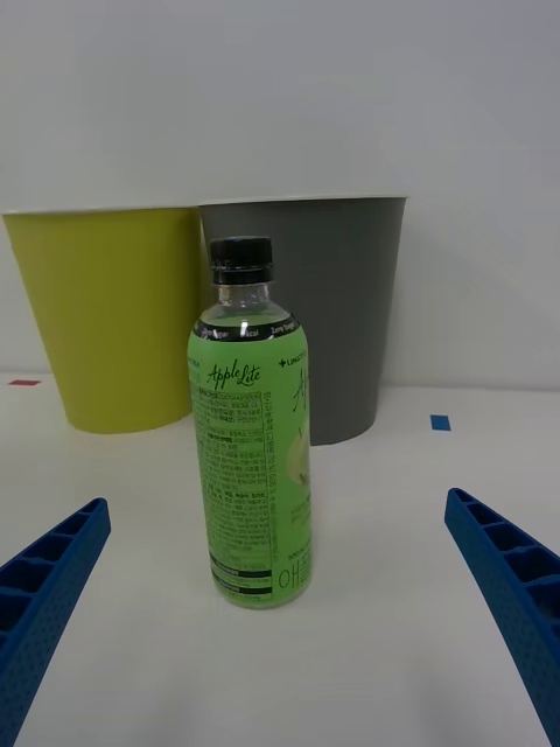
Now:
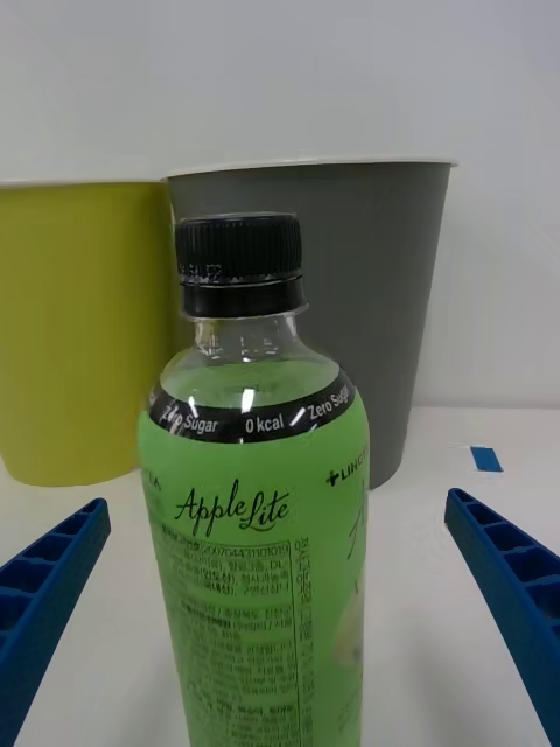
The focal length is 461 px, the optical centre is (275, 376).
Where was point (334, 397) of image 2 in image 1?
[285, 325]
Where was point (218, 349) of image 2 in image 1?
[230, 301]
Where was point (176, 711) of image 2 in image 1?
[198, 550]
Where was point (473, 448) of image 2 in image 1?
[432, 416]
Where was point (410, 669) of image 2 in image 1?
[353, 535]
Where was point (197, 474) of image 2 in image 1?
[218, 357]
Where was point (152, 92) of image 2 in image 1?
[187, 136]
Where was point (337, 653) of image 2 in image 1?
[289, 469]
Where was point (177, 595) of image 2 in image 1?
[205, 429]
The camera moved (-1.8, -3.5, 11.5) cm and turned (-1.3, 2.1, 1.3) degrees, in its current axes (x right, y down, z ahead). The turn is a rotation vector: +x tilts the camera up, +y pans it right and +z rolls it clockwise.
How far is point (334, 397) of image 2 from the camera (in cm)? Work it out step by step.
Match in image 1: (285, 325)
Lens distortion: small
Corrected for the turn = (285, 325) rotated by (1.3, -2.1, -1.3) degrees = (267, 314)
Parallax in y = 314 - 397 = -83 px
Pixels from centre = 314 - 376 = -62 px
Depth = (focal length * move down - pixels from centre * move ahead) / parallax = (461 * (-3.5) - (-62) * 11.5) / (-83) = (-1613.5 - (-713)) / (-83) = -900.5 / (-83) = 10.8 cm
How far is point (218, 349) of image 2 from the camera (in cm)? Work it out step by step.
Match in image 1: (230, 301)
Lens distortion: small
Corrected for the turn = (230, 301) rotated by (1.3, -2.1, -1.3) degrees = (211, 291)
Parallax in y = 291 - 349 = -58 px
Pixels from centre = 291 - 376 = -85 px
Depth = (focal length * move down - pixels from centre * move ahead) / parallax = (461 * (-3.5) - (-85) * 11.5) / (-58) = (-1613.5 - (-977.5)) / (-58) = -636 / (-58) = 11.0 cm
